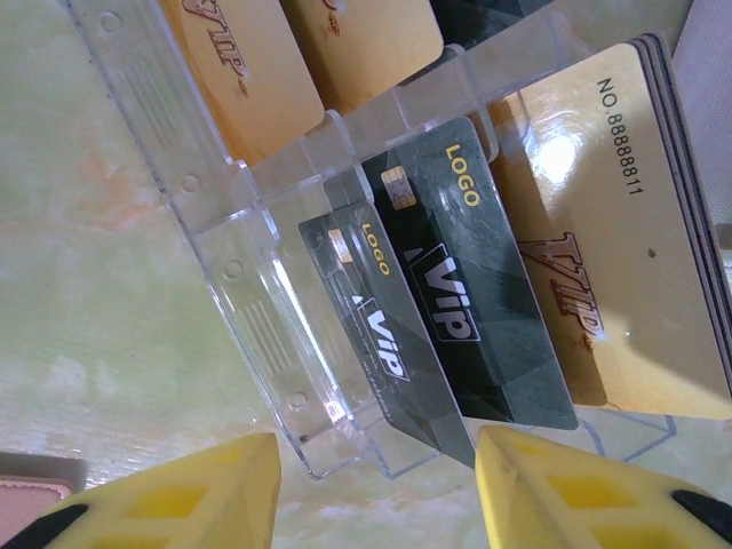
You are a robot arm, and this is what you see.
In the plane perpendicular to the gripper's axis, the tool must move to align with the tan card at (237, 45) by 3.7 cm left and 7.8 cm up.
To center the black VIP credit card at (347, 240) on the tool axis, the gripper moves 0.8 cm left and 2.5 cm up.
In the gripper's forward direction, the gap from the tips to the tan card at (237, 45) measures 6.5 cm.
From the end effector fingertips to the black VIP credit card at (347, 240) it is 6.3 cm.
